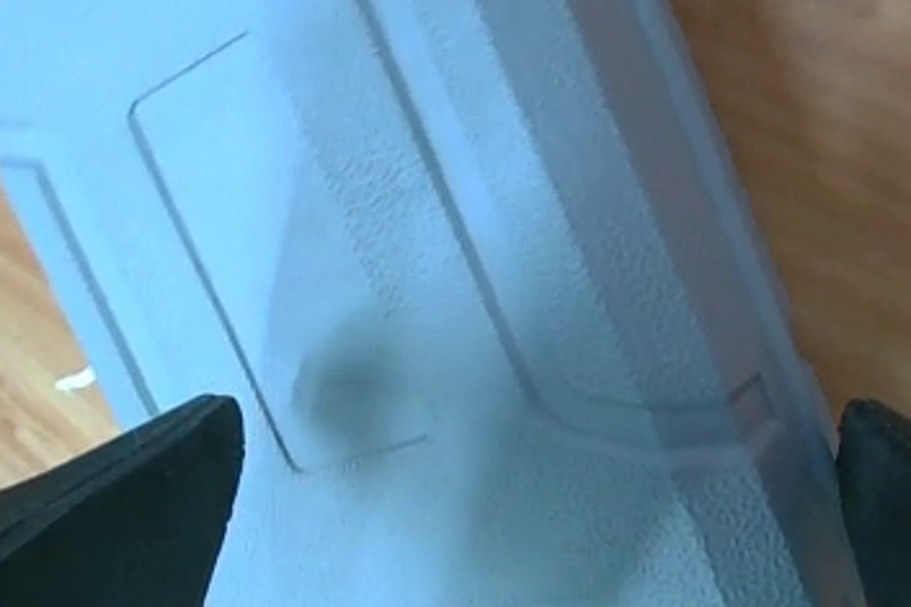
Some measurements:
How far should the hand move laterally to line up with the closed grey case at column 406, row 249? Use centimetres. Return JSON. Count right as positive.
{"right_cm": -1.8}

What is the depth gap between the gripper fingertips and the closed grey case at column 406, row 249, along the approach direction only? Use centimetres. Return JSON.
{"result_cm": 1.4}

